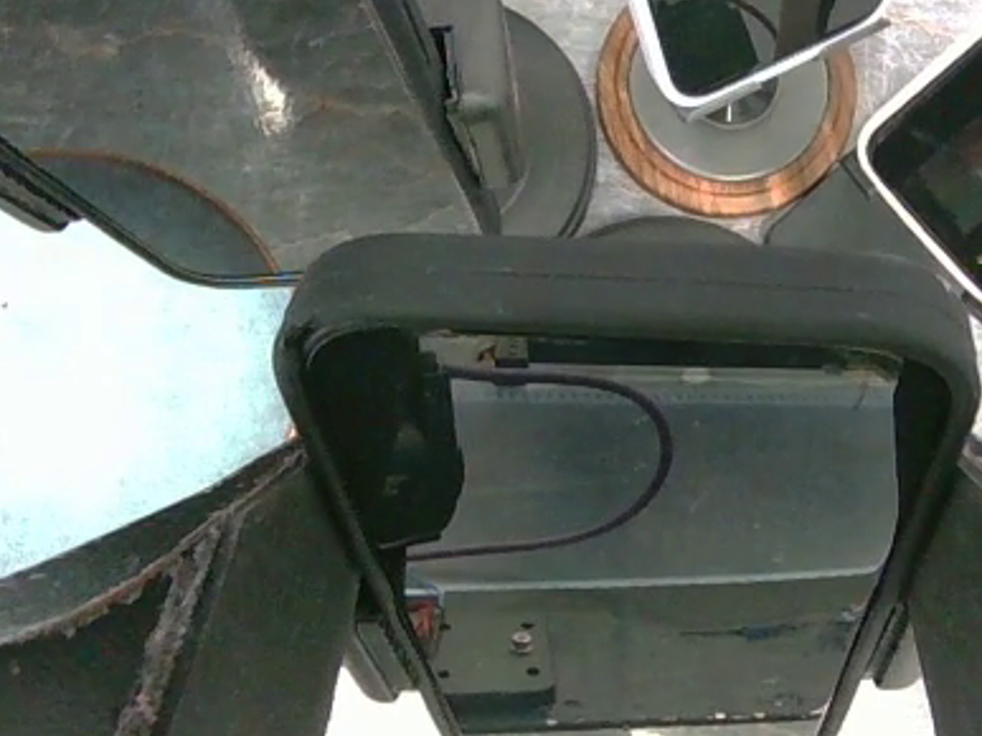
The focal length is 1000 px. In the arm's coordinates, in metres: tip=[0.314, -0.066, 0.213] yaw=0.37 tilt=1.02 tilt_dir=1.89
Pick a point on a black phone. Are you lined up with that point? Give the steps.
Black phone: pixel (633, 475)
Going straight down, the gripper lands at: (632, 432)
Offset right in the image ≈ -0.002 m
Offset up in the image ≈ -0.006 m
Image right, in the arm's axes = (cos(yaw), sin(yaw)) = (cos(0.37), sin(0.37)) = (0.932, 0.362)
Image up, in the arm's axes = (-sin(yaw), cos(yaw)) = (-0.362, 0.932)
Move = offset right · image right + offset up · image up = -0.002 · (0.932, 0.362) + (-0.006) · (-0.362, 0.932) = (0.000, -0.006) m
New position = tip + move = (0.314, -0.066) + (0.000, -0.006) = (0.314, -0.072) m
Length of the move = √(0.000² + (-0.006)²) = 0.006 m
Lined up (within 0.02 m)? 0.006 < 0.02, so yes
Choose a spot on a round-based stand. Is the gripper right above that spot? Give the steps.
Round-based stand: pixel (749, 158)
Going straight down, the gripper lands at: (632, 432)
Offset right in the image ≈ 0.053 m
Offset up in the image ≈ 0.098 m
Image right, in the arm's axes = (cos(yaw), sin(yaw)) = (cos(0.37), sin(0.37)) = (0.932, 0.362)
Image up, in the arm's axes = (-sin(yaw), cos(yaw)) = (-0.362, 0.932)
Move = offset right · image right + offset up · image up = 0.053 · (0.932, 0.362) + 0.098 · (-0.362, 0.932) = (0.014, 0.111) m
New position = tip + move = (0.314, -0.066) + (0.014, 0.111) = (0.328, 0.045) m
Length of the move = √(0.014² + 0.111²) = 0.112 m
Lined up (within 0.02 m)? 0.112 ≥ 0.02, so no
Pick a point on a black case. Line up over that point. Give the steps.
Black case: pixel (417, 285)
Going straight down, the gripper lands at: (632, 432)
Offset right in the image ≈ -0.024 m
Offset up in the image ≈ 0.013 m
Image right, in the arm's axes = (cos(yaw), sin(yaw)) = (cos(0.37), sin(0.37)) = (0.932, 0.362)
Image up, in the arm's axes = (-sin(yaw), cos(yaw)) = (-0.362, 0.932)
Move = offset right · image right + offset up · image up = -0.024 · (0.932, 0.362) + 0.013 · (-0.362, 0.932) = (-0.027, 0.003) m
New position = tip + move = (0.314, -0.066) + (-0.027, 0.003) = (0.287, -0.063) m
Length of the move = √((-0.027)² + 0.003²) = 0.027 m
Lined up to begin with (within 0.02 m)? 0.027 ≥ 0.02, so no
